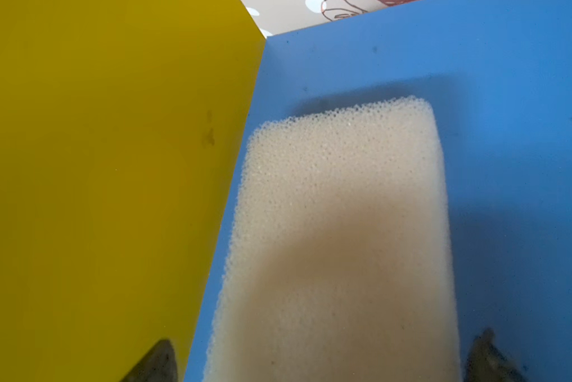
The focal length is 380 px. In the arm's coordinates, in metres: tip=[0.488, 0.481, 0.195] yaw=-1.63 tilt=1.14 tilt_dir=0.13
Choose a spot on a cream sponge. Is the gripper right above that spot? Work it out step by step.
Cream sponge: pixel (345, 245)
Spot straight below the gripper: (327, 360)
Gap right in the picture ≈ 0.006 m
Gap up in the picture ≈ 0.027 m
Picture right, in the arm's axes = (cos(yaw), sin(yaw)) = (cos(-1.63), sin(-1.63)) = (-0.059, -0.998)
Picture up, in the arm's axes = (-sin(yaw), cos(yaw)) = (0.998, -0.059)
Move = gap right · picture right + gap up · picture up = 0.006 · (-0.059, -0.998) + 0.027 · (0.998, -0.059) = (0.027, -0.008) m
Target = tip + move = (0.488, 0.481) + (0.027, -0.008) = (0.515, 0.473) m
Distance to move = √(0.027² + (-0.008)²) = 0.028 m
Lined up (within 0.02 m)? 0.028 ≥ 0.02, so no
